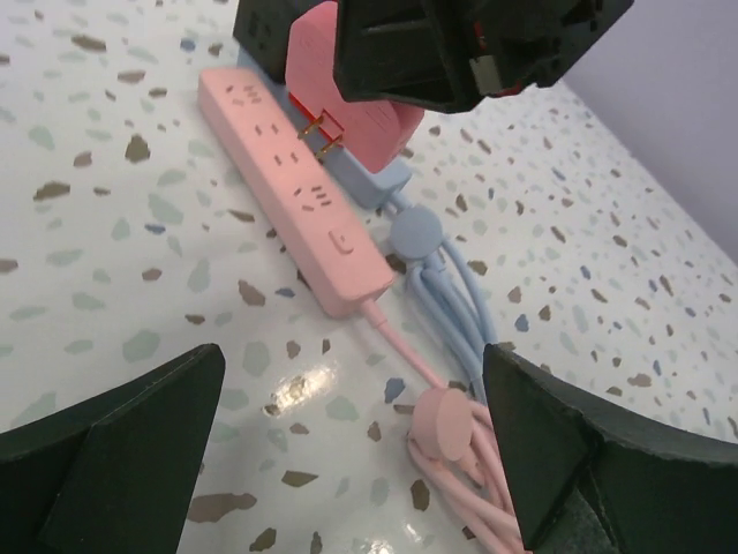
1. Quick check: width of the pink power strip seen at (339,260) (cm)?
Approximately 4.9 centimeters
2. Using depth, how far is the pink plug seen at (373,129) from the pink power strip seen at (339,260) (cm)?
Approximately 9.8 centimeters
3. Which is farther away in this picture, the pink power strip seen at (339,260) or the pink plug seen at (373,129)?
The pink power strip
